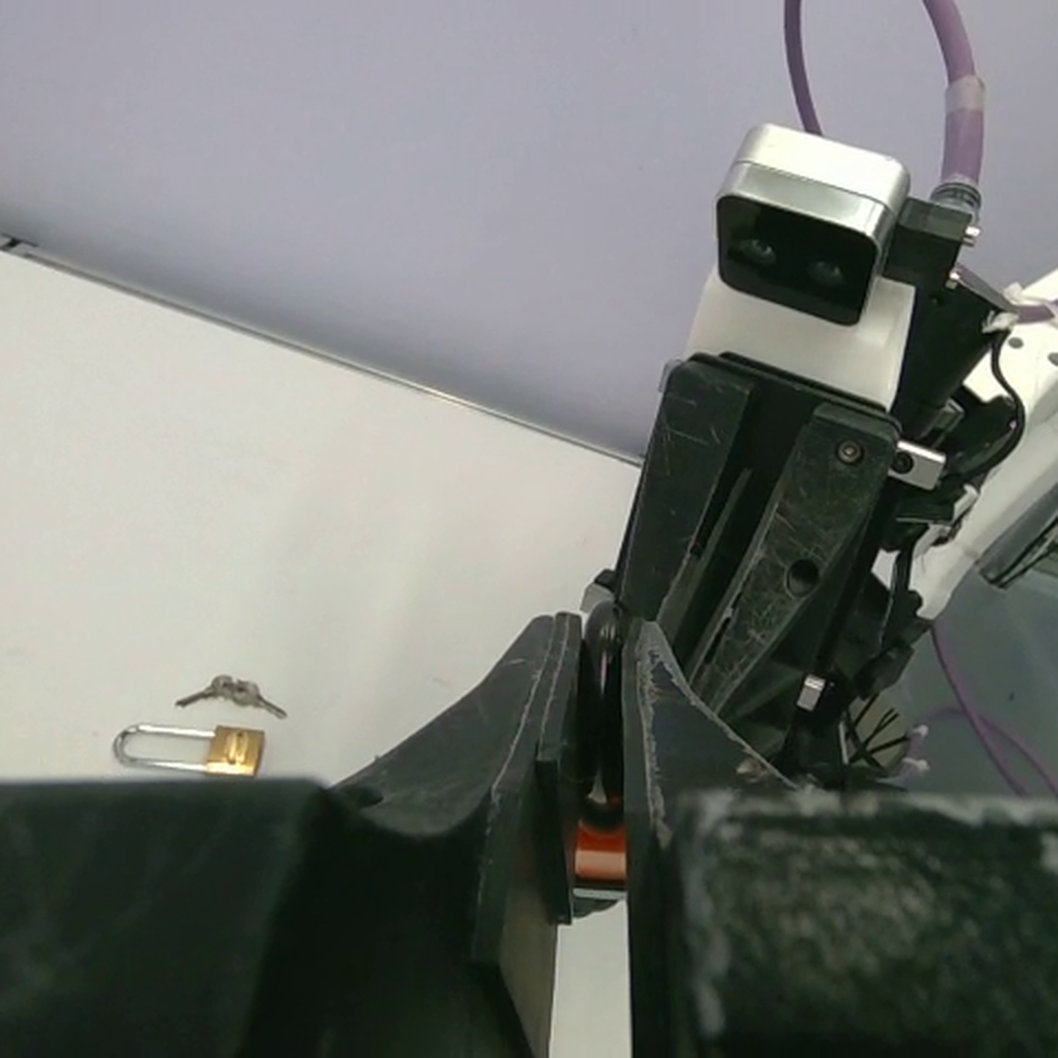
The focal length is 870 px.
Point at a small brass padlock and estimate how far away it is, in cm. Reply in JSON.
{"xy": [234, 748], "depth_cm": 47.0}
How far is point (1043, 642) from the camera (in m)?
0.854
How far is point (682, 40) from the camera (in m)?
0.626
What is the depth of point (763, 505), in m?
0.237
